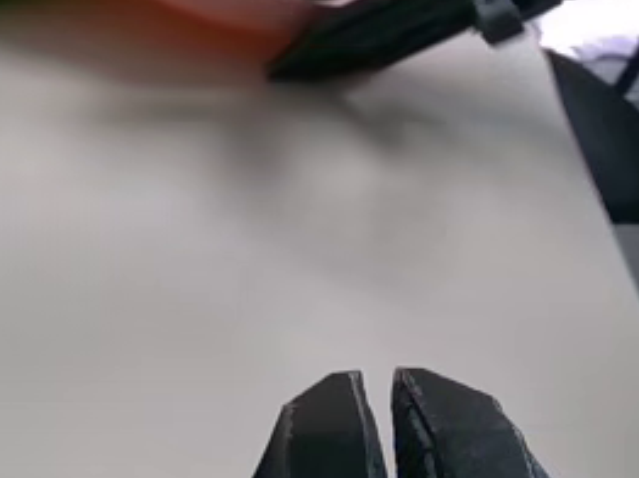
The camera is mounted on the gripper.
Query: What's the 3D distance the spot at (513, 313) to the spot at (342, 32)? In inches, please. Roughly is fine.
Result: 5 in
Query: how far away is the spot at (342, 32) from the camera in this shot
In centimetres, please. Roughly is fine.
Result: 34 cm
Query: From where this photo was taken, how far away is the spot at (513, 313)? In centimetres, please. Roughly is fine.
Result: 25 cm
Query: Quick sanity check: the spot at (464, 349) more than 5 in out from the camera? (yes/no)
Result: yes
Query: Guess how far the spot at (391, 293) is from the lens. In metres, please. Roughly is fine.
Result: 0.24 m
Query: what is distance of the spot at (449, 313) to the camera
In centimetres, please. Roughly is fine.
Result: 24 cm
